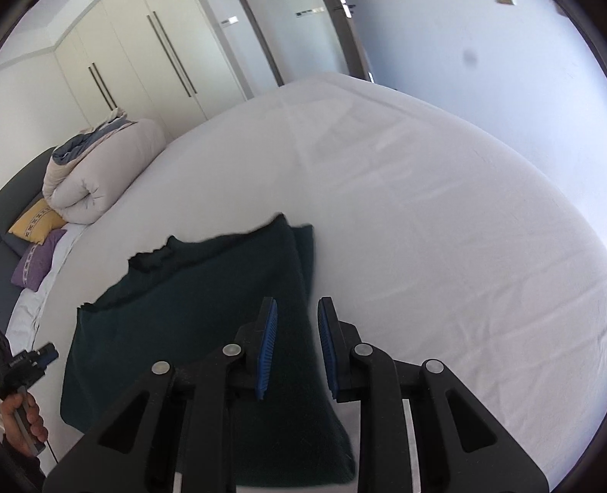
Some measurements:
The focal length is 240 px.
Please report the distance between the lens and the spot at pixel (416, 385). Measure in cm. No need to be exact.
6
What's the distance to the spot at pixel (131, 176) from the camera position, in cm? No need to be exact.
100
Is it the case that the spot at pixel (111, 243) is closer to the camera than the spot at pixel (445, 426)?
no
What depth would a depth sensor at the camera report for the spot at pixel (118, 169), in cm? No need to be exact.
90
What is the distance between the camera and the spot at pixel (414, 385), in cm? No need to be exact.
6
How far is the spot at pixel (210, 407) located from the spot at pixel (414, 385), in cm? No need to be exact.
6
What's the range from the camera to the spot at pixel (210, 407), in cm? No need to be exact.
5
Between the spot at pixel (445, 426) and the spot at pixel (118, 169), what's the distance, in cm? No need to be exact.
138
